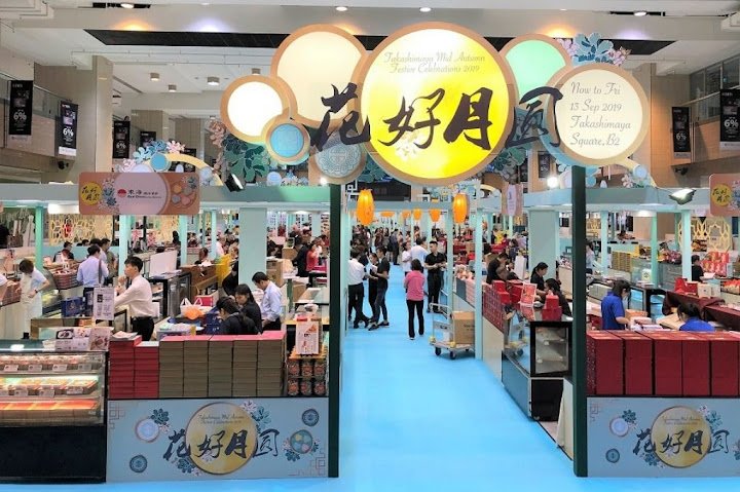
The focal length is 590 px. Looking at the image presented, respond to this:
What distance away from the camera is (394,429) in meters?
6.07

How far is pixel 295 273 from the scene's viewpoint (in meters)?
13.8

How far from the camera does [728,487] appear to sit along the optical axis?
470cm

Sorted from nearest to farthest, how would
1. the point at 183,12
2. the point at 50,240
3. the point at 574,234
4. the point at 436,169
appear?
the point at 436,169
the point at 574,234
the point at 183,12
the point at 50,240

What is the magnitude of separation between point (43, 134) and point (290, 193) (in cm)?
1262

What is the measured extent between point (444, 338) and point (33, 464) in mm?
6166

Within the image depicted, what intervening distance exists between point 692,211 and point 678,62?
25.4 feet

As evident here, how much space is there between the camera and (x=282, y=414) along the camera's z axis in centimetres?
488

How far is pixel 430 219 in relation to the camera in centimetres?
1725

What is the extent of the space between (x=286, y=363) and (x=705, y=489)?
350 cm

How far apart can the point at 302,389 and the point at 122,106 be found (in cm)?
1908

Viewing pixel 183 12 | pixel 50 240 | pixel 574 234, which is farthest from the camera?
pixel 50 240

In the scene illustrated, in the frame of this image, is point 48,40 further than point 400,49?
Yes

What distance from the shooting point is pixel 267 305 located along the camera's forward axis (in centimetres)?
743

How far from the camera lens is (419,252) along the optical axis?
15078mm

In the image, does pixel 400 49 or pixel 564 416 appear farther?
pixel 564 416

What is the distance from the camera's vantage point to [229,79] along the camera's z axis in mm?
17750

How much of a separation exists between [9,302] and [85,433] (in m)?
6.11

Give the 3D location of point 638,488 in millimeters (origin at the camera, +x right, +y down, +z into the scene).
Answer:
(2136, 1928, 4715)

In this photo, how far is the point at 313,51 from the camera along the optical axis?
4.55 metres

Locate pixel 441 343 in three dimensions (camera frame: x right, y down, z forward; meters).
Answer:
(1.13, 1.54, 9.38)

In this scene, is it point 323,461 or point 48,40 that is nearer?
point 323,461

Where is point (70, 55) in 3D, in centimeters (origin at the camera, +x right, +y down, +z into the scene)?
(-759, -482, 1502)
